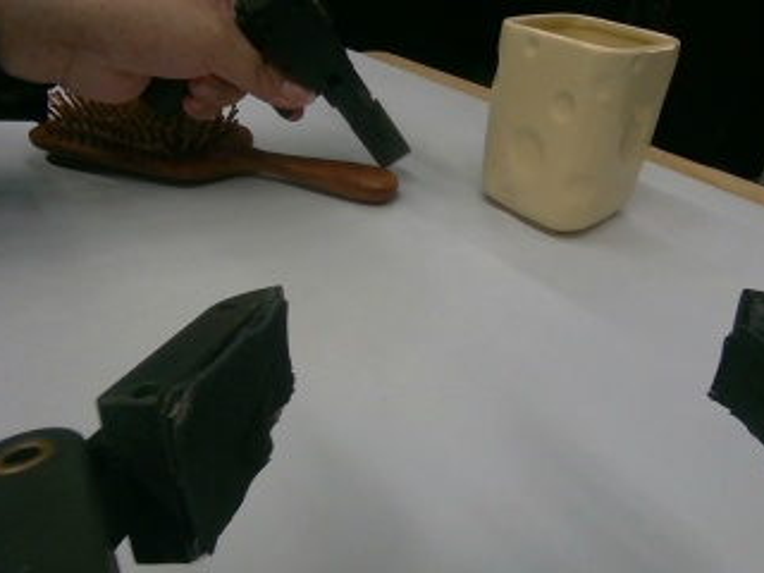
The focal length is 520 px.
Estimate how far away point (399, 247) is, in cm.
29.6
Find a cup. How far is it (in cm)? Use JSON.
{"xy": [586, 68], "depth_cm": 26.0}
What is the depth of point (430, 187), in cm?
36.2
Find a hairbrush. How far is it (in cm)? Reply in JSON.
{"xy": [113, 137], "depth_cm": 32.1}
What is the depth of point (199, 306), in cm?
23.9
